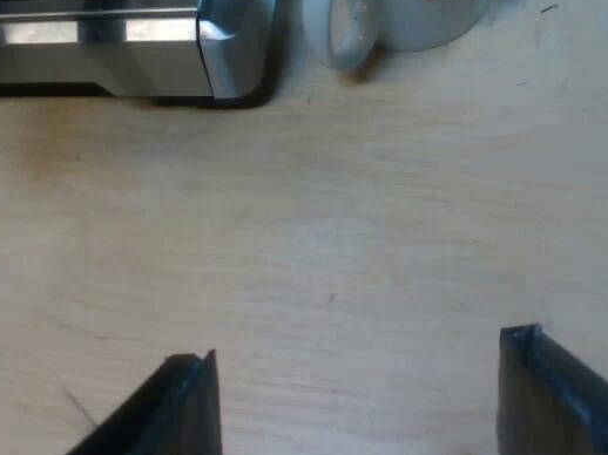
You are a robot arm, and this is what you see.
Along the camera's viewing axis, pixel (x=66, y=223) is 15.5 inches out.
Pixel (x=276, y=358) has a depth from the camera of 13.3 inches.
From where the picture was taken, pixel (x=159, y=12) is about 14.5 inches away.
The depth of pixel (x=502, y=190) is 13.8 inches.
